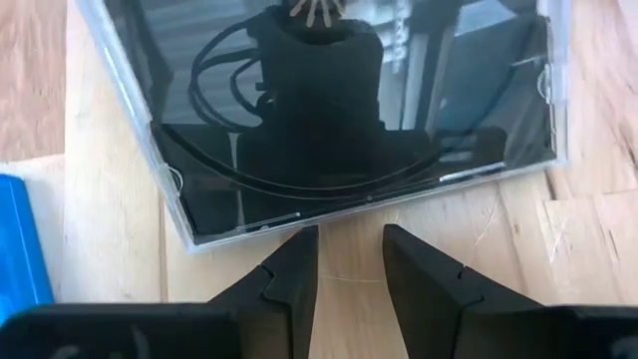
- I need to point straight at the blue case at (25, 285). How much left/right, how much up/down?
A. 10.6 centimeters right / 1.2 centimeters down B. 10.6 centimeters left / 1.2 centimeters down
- B.
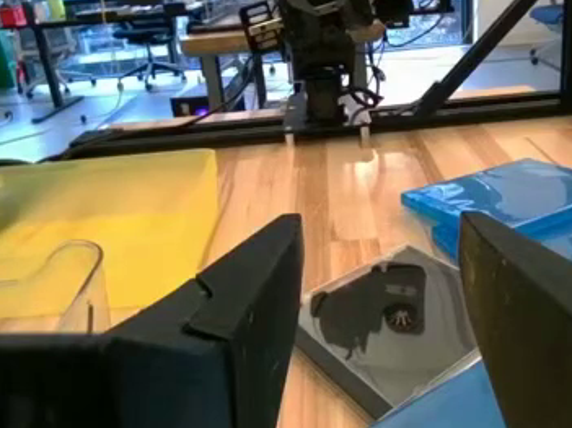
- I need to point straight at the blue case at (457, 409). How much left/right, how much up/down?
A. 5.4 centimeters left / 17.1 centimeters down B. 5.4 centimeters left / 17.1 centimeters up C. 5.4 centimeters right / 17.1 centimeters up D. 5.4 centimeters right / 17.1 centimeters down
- D.
